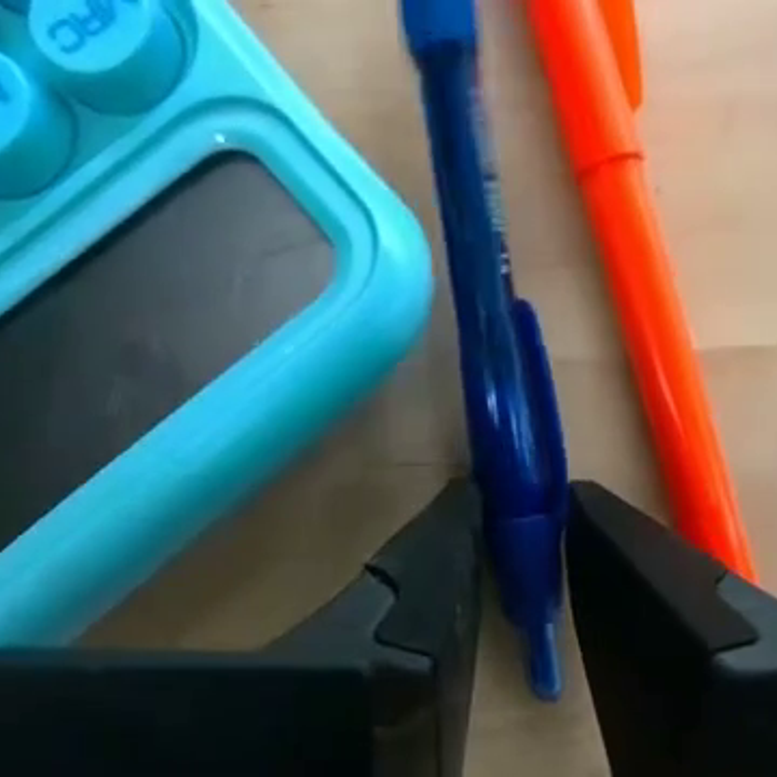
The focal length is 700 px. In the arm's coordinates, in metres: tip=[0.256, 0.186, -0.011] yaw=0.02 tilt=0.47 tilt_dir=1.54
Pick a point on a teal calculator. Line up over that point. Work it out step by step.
Teal calculator: at (37, 324)
Spot straight below the gripper: (535, 515)
Error right in the image: about -0.068 m
Error up in the image: about 0.025 m
Image right, in the arm's axes = (cos(yaw), sin(yaw)) = (cos(0.02), sin(0.02)) = (1.000, 0.020)
Image up, in the arm's axes = (-sin(yaw), cos(yaw)) = (-0.020, 1.000)
Move = error right * image right + error up * image up = -0.068 * (1.000, 0.020) + 0.025 * (-0.020, 1.000) = (-0.069, 0.024) m
Goal = tip + move = (0.256, 0.186) + (-0.069, 0.024) = (0.187, 0.210) m
Length of the move = sqrt((-0.069)^2 + 0.024^2) = 0.073 m
Lined up already (within 0.02 m)? 0.073 >= 0.02, so no
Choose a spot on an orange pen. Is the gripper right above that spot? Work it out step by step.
Orange pen: at (639, 305)
Spot straight below the gripper: (535, 515)
Error right in the image: about 0.017 m
Error up in the image: about 0.034 m
Image right, in the arm's axes = (cos(yaw), sin(yaw)) = (cos(0.02), sin(0.02)) = (1.000, 0.020)
Image up, in the arm's axes = (-sin(yaw), cos(yaw)) = (-0.020, 1.000)
Move = error right * image right + error up * image up = 0.017 * (1.000, 0.020) + 0.034 * (-0.020, 1.000) = (0.016, 0.034) m
Goal = tip + move = (0.256, 0.186) + (0.016, 0.034) = (0.272, 0.220) m
Length of the move = sqrt(0.016^2 + 0.034^2) = 0.038 m
Lined up (within 0.02 m)? 0.038 >= 0.02, so no
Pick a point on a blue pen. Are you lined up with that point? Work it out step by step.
Blue pen: at (488, 348)
Spot straight below the gripper: (535, 515)
Error right in the image: about -0.008 m
Error up in the image: about 0.024 m
Image right, in the arm's axes = (cos(yaw), sin(yaw)) = (cos(0.02), sin(0.02)) = (1.000, 0.020)
Image up, in the arm's axes = (-sin(yaw), cos(yaw)) = (-0.020, 1.000)
Move = error right * image right + error up * image up = -0.008 * (1.000, 0.020) + 0.024 * (-0.020, 1.000) = (-0.008, 0.024) m
Goal = tip + move = (0.256, 0.186) + (-0.008, 0.024) = (0.248, 0.210) m
Length of the move = sqrt((-0.008)^2 + 0.024^2) = 0.025 m
Lined up (within 0.02 m)? 0.025 >= 0.02, so no
